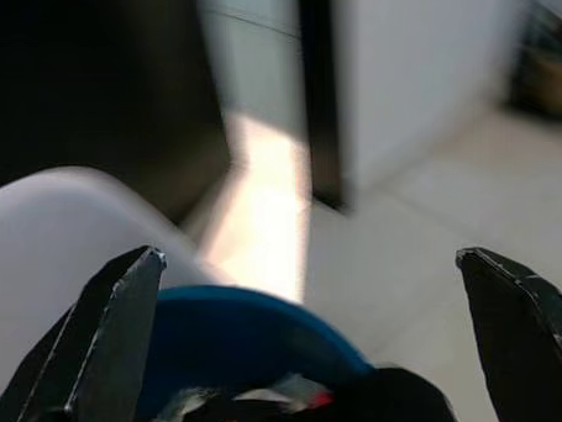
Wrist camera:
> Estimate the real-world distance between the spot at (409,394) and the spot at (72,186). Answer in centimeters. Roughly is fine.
33 centimeters
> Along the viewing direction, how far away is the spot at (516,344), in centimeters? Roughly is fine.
9 centimeters
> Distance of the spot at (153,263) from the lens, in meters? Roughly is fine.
0.11 meters
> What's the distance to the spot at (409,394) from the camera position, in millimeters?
368 millimeters
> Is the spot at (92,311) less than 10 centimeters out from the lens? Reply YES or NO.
YES
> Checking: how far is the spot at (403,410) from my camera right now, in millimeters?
361 millimeters
